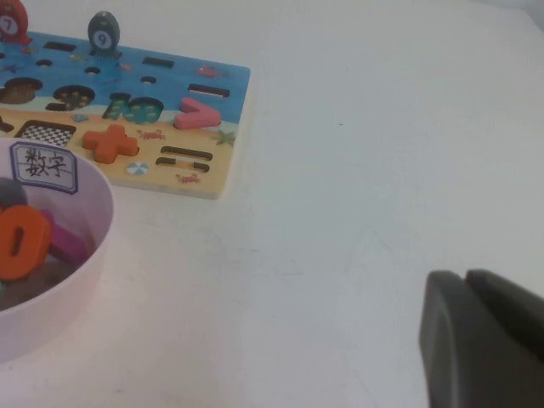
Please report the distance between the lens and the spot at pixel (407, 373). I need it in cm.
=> 25
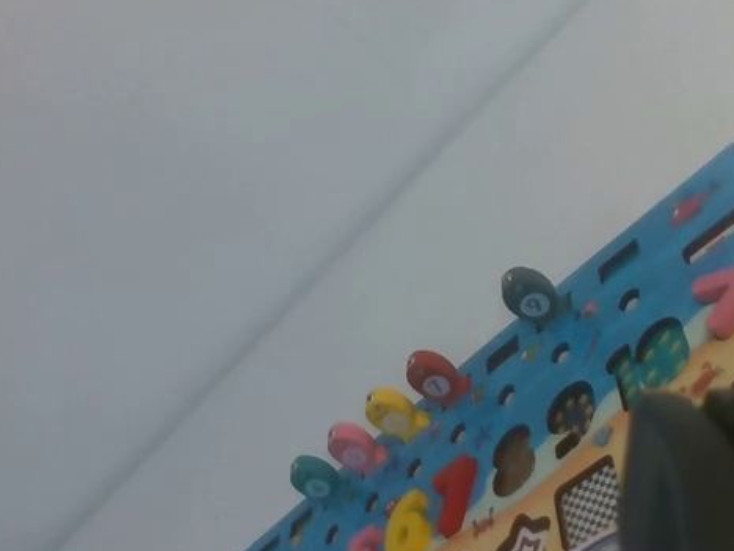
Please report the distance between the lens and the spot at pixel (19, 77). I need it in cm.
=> 80
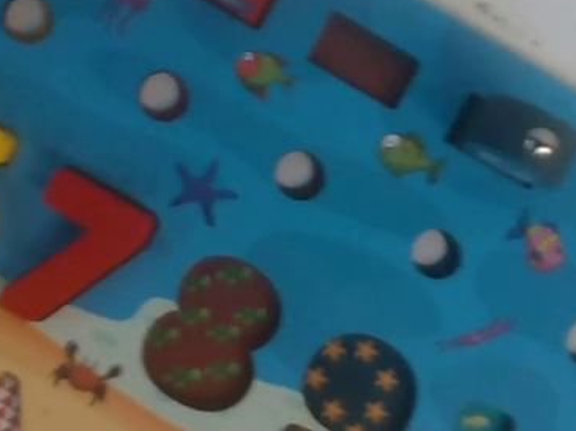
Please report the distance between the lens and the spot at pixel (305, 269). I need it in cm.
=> 24
